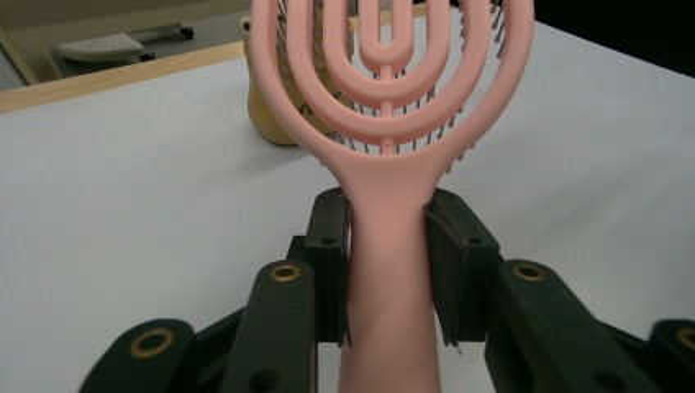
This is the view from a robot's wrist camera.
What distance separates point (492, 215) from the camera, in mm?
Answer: 229 mm
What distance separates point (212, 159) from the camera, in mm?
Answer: 263 mm
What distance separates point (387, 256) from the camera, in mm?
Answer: 79 mm
